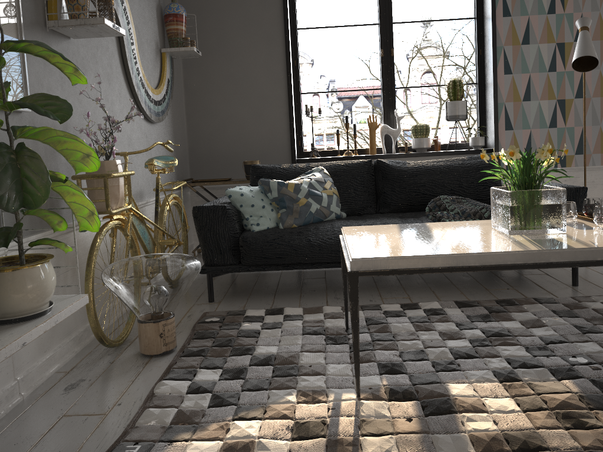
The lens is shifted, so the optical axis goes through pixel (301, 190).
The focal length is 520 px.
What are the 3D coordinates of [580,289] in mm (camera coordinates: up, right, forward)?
(-566, 1600, 2983)

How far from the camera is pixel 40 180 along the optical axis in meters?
1.57

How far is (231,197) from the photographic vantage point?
3198mm

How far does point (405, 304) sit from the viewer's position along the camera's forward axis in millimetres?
2805

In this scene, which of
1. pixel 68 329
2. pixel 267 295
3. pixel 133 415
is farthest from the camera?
pixel 267 295

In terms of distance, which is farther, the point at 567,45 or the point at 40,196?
the point at 567,45

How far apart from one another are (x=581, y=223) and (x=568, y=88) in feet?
9.27

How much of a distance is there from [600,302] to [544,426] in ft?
4.64

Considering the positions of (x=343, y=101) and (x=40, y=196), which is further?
(x=343, y=101)

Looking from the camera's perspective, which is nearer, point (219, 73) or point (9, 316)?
point (9, 316)

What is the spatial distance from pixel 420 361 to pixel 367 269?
1.93 feet

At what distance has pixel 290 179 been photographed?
3.57 meters

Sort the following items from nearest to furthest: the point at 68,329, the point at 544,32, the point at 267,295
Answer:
the point at 68,329
the point at 267,295
the point at 544,32

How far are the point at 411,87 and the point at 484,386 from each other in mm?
3427

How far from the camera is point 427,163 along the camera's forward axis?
3.62m

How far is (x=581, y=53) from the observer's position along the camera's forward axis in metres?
3.51

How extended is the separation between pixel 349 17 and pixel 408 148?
105 ft

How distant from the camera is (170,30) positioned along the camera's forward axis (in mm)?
4075

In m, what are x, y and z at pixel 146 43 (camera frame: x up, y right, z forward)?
(1.04, -1.10, 3.71)

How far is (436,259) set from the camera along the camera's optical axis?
1743mm

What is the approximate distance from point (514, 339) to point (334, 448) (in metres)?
1.11

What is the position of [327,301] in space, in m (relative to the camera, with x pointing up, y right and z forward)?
(-0.65, 0.15, 3.07)

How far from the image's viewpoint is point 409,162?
12.0ft
